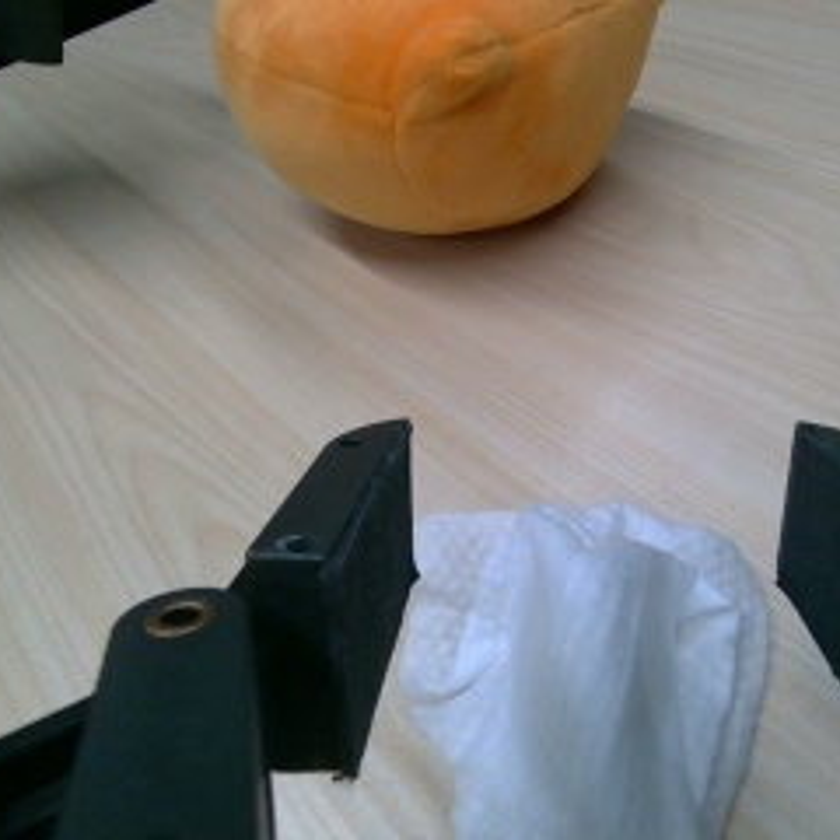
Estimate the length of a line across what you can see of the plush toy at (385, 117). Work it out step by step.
True span ≈ 12.3 cm
Opposite edges: (236, 117), (621, 117)
Span in pixels = 621 - 236 = 385 px
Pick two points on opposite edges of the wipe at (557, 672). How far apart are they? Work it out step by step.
True span ≈ 7.4 cm
Opposite edges: (404, 672), (764, 672)
Span in pixels = 764 - 404 = 360 px
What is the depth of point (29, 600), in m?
0.20
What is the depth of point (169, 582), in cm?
19.5
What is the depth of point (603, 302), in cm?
23.9
